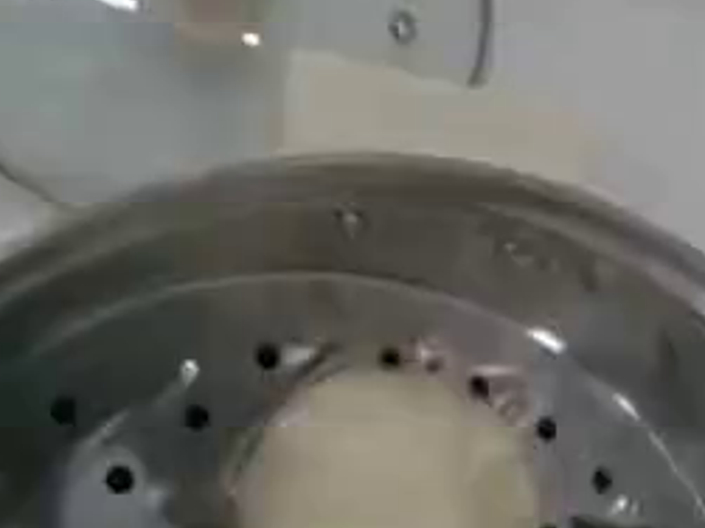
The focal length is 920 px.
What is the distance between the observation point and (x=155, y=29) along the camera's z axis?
0.424 m

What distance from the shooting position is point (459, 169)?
18.8cm

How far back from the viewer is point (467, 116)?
221mm

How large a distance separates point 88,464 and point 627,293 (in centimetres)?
13.7

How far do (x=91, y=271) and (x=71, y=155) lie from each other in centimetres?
23.8

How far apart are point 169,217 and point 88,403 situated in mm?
80

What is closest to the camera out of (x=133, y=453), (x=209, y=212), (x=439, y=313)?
(x=209, y=212)

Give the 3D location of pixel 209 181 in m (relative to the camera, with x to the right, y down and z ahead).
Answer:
(-0.026, -0.015, 0.168)

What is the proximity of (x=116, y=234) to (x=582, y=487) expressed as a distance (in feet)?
0.533

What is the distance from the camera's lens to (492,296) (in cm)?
25.0

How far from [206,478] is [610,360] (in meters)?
0.114

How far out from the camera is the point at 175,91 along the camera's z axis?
41.8 cm

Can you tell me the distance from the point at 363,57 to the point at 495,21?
80 mm

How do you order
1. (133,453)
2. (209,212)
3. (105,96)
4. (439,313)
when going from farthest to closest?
(105,96), (439,313), (133,453), (209,212)

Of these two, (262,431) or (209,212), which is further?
(262,431)

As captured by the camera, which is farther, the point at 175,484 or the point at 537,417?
the point at 537,417

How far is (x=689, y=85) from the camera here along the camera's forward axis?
1.679ft

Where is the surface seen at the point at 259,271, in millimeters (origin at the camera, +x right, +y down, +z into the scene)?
(-24, 2, 241)

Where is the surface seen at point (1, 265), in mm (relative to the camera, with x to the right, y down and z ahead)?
(-59, 0, 153)

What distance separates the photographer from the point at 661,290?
0.672 ft

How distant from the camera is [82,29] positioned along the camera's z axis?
0.414m

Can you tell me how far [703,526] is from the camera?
0.849 feet

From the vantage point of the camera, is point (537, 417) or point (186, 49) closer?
point (537, 417)
